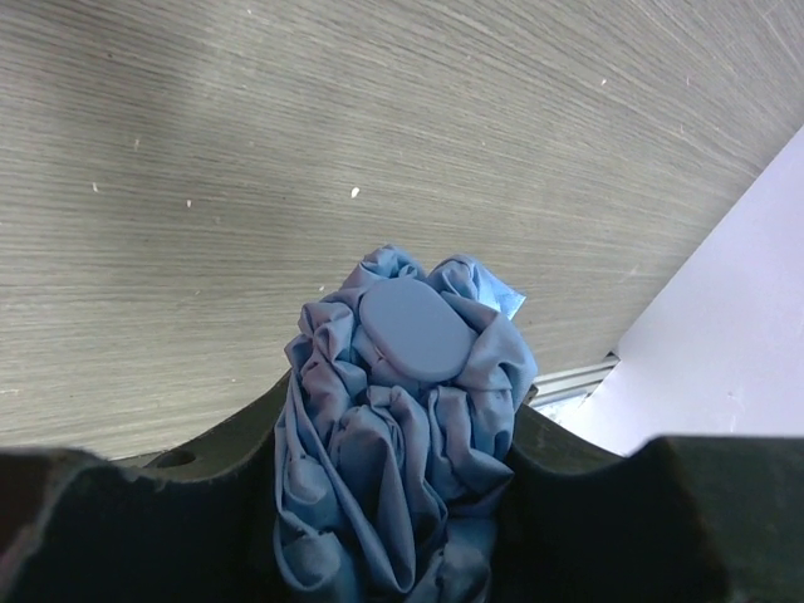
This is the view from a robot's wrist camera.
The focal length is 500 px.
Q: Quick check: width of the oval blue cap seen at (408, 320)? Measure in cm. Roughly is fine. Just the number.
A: 2
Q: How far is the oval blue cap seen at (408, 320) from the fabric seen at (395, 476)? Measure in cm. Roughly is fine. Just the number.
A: 3
